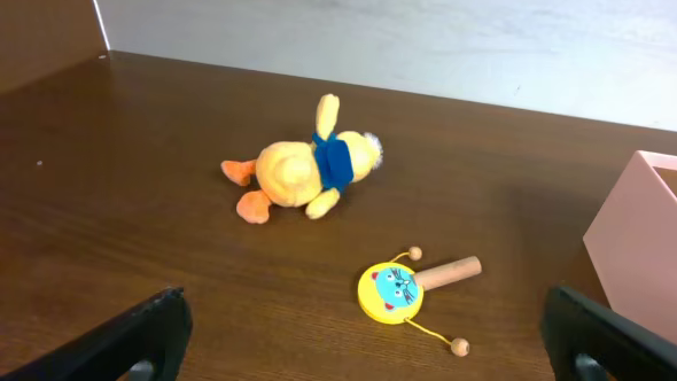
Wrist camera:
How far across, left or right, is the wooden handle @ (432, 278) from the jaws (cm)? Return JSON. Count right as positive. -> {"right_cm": 5.1}
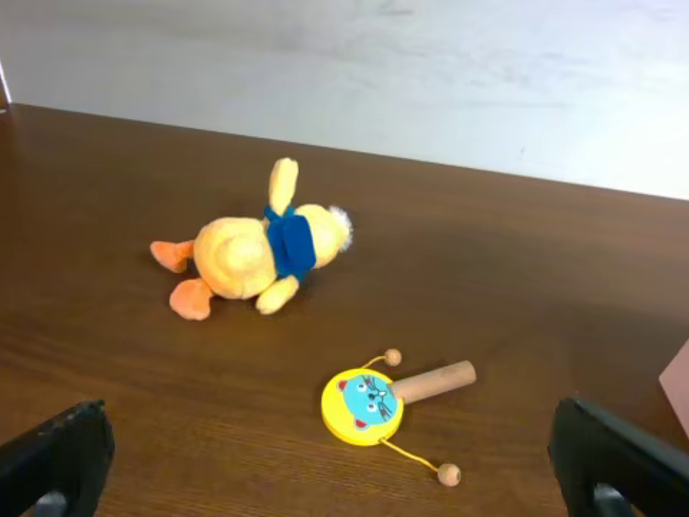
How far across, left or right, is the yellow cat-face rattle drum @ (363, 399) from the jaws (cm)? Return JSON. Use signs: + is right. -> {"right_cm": 1.8}
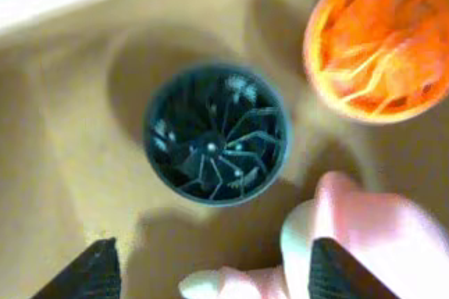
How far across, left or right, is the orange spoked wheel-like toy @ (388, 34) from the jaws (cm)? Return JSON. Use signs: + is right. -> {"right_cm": 5.6}
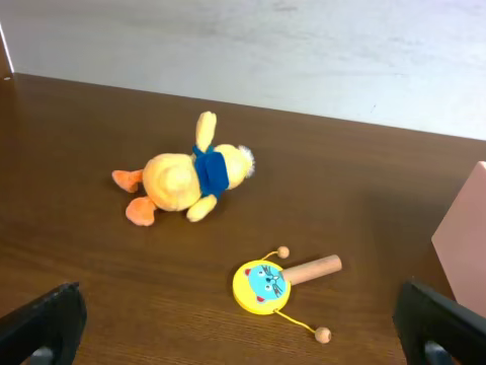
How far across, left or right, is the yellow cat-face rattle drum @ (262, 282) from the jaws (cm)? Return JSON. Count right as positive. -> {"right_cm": 1.8}
